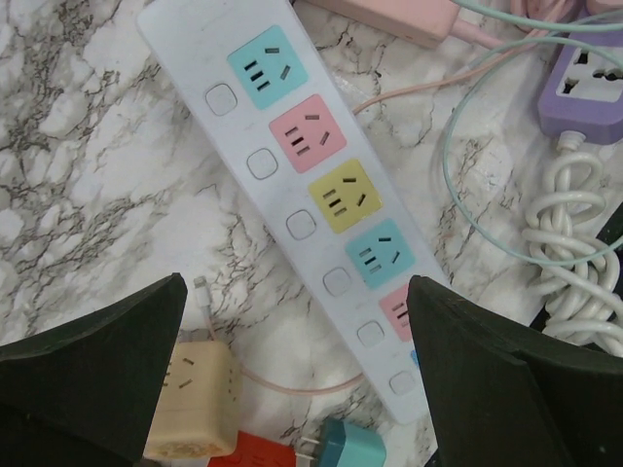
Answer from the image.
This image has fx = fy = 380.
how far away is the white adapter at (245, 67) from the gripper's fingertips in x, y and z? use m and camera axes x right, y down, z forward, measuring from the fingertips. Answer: (-0.032, -0.113, 0.061)
